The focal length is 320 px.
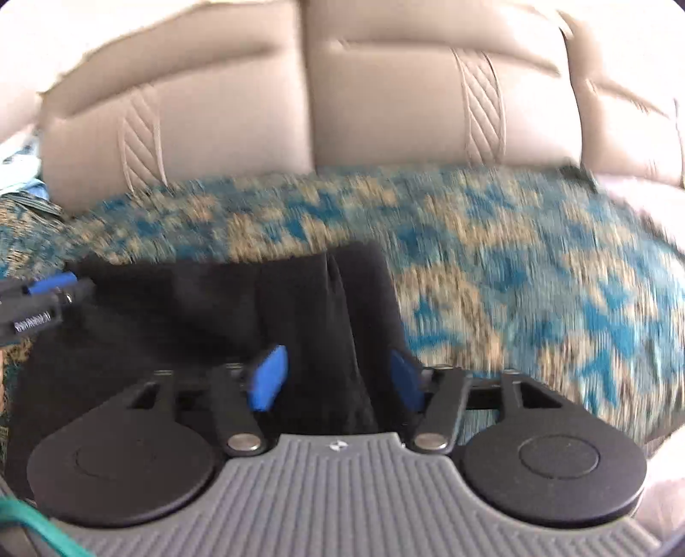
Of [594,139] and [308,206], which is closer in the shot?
[308,206]

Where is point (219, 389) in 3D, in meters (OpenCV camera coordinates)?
(-0.032, 0.031, 0.078)

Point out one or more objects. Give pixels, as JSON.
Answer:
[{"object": "pants", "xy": [192, 309]}]

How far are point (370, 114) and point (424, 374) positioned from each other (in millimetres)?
534

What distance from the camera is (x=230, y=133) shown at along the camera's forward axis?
51.3 cm

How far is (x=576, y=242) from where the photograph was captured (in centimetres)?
29.8

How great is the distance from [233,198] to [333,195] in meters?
0.15

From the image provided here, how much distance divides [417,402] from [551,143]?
2.322 feet

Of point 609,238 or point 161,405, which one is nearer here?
point 161,405

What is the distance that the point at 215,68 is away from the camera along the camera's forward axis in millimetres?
490

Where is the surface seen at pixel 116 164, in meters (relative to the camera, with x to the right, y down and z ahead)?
(-0.444, -0.215, 0.495)

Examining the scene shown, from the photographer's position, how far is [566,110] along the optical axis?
1.733 feet

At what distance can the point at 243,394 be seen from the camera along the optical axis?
3.07 inches

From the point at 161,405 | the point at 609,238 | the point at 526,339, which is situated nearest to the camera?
the point at 161,405

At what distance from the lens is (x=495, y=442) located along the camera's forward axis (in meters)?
0.05

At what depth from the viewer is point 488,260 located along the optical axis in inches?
10.82

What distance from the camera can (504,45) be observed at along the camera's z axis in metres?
0.49

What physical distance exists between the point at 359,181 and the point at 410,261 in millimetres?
206
